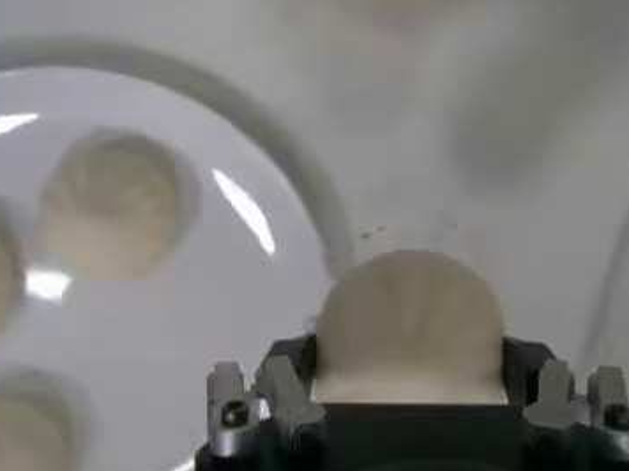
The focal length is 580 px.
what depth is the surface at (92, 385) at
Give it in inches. 16.7 inches.
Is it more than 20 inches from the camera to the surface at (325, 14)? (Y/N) N.
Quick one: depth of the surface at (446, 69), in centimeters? 44.6 centimeters.
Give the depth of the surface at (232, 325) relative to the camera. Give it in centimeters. 43.3 centimeters.
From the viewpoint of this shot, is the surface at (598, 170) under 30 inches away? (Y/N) Y.
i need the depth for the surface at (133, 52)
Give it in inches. 16.0 inches.
